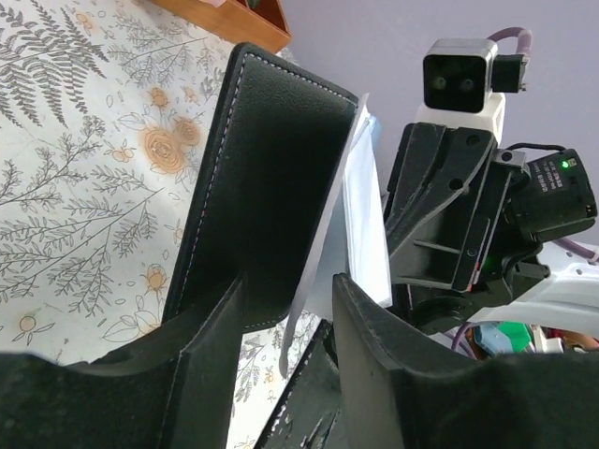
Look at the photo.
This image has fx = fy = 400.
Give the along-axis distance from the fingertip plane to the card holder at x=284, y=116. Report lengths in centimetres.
3 cm
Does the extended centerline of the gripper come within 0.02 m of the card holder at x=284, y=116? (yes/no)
No
